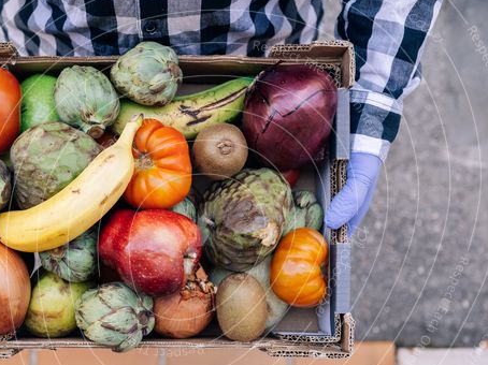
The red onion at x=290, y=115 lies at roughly 71.3 cm from the camera.
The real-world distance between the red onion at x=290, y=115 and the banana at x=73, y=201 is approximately 21.1 cm.
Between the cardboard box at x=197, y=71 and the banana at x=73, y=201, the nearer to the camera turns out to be the banana.
